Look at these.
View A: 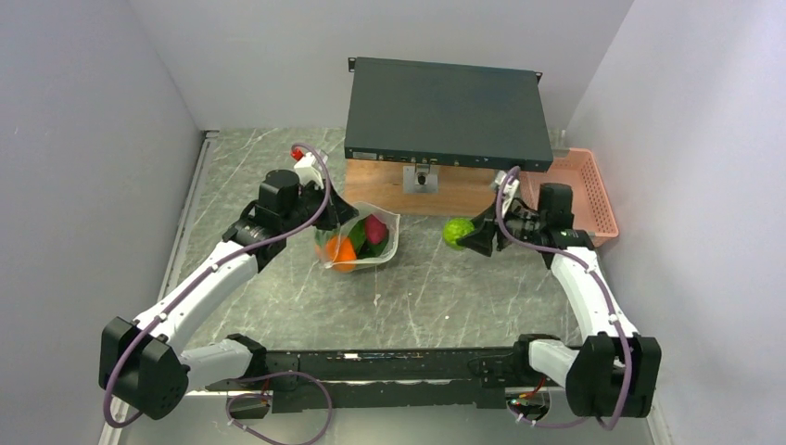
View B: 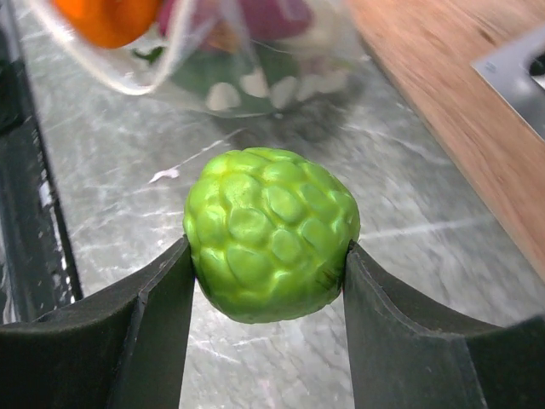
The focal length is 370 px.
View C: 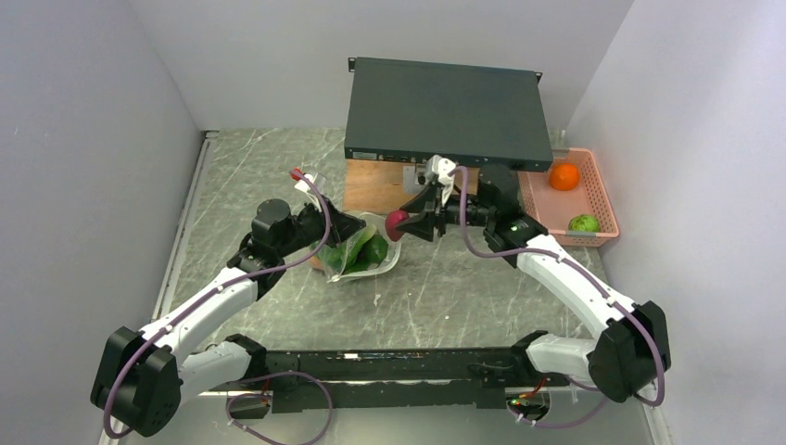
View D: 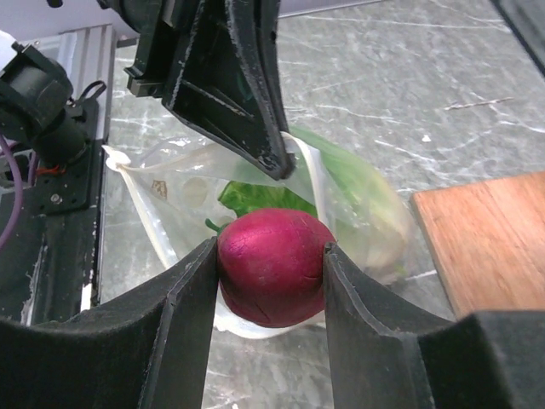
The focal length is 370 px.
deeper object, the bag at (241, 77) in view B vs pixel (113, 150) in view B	pixel (113, 150) in view B
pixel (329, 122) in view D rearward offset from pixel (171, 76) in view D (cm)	30.4
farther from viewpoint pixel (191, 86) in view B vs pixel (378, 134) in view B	pixel (378, 134) in view B
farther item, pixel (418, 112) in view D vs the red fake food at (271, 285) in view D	pixel (418, 112) in view D
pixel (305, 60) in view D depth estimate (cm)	59.4
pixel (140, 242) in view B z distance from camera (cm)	37.1
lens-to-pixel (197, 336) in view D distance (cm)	10.7
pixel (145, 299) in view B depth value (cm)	8.7
